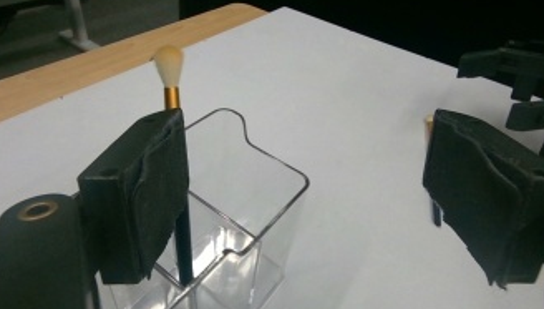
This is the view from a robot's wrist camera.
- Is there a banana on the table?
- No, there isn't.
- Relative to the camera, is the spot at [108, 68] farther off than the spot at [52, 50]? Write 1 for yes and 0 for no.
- 0
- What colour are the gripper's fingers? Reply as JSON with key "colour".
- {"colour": "black"}
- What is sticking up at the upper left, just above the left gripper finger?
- A brush
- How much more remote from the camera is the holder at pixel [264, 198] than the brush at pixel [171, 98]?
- The holder at pixel [264, 198] is more remote from the camera than the brush at pixel [171, 98] by 4.1 centimetres.
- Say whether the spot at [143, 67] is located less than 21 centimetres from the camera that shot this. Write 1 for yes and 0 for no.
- 0
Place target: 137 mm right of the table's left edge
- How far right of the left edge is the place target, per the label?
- 137 mm
